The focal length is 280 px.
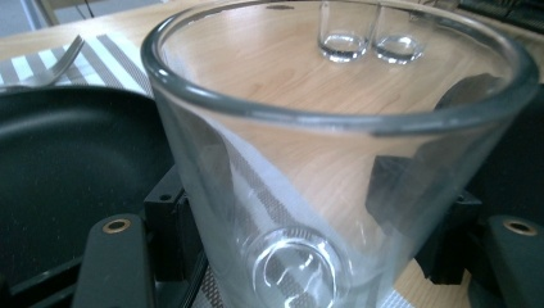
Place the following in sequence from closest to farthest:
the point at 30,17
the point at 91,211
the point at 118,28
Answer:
the point at 91,211 < the point at 118,28 < the point at 30,17

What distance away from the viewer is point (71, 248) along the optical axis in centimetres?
13.7

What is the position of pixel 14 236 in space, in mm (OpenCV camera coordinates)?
(-130, 42, 140)

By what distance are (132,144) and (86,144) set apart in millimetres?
32

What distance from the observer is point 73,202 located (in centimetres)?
15.5

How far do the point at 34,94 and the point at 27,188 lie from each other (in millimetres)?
69

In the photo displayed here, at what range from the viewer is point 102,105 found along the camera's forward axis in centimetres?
19.2

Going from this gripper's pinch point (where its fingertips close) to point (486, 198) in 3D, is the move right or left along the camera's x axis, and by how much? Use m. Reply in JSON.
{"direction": "right", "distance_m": 0.110}

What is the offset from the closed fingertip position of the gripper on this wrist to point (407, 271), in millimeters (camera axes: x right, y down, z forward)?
(59, 52, 27)

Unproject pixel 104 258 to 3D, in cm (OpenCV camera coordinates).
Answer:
(-3.8, 2.4, 6.3)

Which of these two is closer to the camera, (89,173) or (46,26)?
(89,173)

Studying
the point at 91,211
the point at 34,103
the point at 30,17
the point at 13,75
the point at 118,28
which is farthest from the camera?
the point at 30,17

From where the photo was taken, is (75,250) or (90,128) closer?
(75,250)

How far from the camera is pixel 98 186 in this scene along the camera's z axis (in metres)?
0.162

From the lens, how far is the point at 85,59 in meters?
0.274

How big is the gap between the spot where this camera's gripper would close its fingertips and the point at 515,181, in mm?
145

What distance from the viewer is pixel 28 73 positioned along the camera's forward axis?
0.831ft

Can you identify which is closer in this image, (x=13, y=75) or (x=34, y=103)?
(x=34, y=103)

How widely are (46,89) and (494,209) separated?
288 millimetres

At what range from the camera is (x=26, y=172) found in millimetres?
166

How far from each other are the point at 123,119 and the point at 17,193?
71mm

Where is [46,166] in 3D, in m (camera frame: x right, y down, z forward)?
(-0.139, 0.008, 0.171)

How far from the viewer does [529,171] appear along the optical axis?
6.67 inches

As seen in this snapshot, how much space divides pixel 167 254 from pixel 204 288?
5.9 centimetres

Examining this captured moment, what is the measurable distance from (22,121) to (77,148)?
0.141ft

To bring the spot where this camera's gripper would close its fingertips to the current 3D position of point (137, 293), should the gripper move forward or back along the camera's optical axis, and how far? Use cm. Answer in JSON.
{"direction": "back", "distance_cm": 6.0}

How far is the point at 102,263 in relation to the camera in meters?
0.061
